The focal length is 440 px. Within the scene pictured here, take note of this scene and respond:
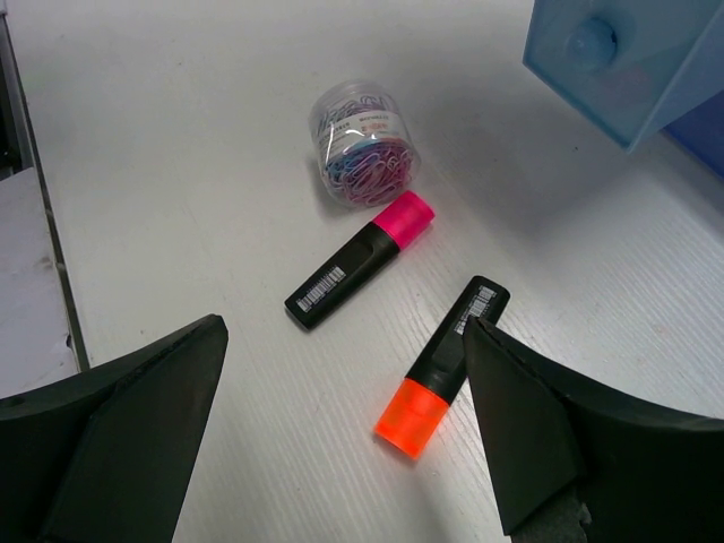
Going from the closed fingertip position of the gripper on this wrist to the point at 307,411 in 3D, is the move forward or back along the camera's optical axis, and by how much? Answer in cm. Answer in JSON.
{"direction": "forward", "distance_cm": 9.4}

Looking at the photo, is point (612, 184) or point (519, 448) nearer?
point (519, 448)

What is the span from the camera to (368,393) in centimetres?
24.4

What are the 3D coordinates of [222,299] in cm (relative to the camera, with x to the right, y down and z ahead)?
(-8.8, 1.3, 27.9)

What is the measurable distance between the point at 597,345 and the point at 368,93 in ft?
0.637

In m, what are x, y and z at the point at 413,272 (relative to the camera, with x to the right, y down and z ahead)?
(0.031, -0.004, 0.271)

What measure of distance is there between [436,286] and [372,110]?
0.110m

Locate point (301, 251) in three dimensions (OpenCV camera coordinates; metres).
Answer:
(-0.039, -0.017, 0.287)

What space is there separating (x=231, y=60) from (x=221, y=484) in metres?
0.329

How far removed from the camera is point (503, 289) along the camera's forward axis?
0.816 ft

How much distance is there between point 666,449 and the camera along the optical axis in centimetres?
5.2

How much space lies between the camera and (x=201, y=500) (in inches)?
9.08

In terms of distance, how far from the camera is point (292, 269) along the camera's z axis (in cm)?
28.2

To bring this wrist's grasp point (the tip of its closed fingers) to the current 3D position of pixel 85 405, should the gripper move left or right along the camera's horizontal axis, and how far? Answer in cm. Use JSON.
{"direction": "left", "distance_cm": 4.2}

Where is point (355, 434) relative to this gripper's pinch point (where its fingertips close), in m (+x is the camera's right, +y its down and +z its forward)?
(0.003, 0.067, 0.086)

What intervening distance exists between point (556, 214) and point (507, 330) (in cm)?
8.5

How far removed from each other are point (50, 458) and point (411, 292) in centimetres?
21.4

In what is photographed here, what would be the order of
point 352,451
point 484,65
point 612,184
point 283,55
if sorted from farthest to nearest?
point 283,55, point 484,65, point 612,184, point 352,451

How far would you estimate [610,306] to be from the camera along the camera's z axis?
247 millimetres

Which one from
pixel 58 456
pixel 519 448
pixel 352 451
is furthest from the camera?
pixel 352 451

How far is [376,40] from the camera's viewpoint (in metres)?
0.363

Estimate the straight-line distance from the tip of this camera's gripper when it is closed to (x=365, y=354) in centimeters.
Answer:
10.7

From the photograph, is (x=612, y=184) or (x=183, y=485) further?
(x=612, y=184)

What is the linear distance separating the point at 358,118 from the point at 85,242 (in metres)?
0.213

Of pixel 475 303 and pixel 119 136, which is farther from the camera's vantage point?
pixel 119 136

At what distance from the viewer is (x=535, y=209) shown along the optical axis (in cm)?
27.9

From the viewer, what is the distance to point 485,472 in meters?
0.220
